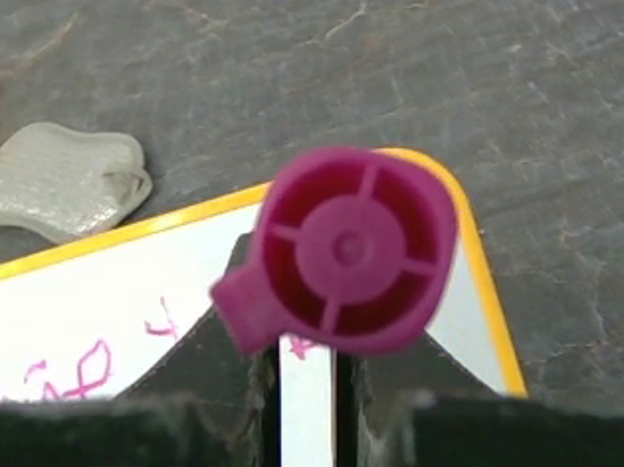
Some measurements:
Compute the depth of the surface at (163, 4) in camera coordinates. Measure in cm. 64.3 centimetres
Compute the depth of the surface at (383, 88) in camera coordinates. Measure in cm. 51.3 centimetres
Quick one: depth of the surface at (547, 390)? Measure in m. 0.386 metres
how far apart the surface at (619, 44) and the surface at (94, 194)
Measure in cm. 36.0 centimetres
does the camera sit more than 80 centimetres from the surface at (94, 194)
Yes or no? no
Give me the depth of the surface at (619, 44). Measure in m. 0.460 metres
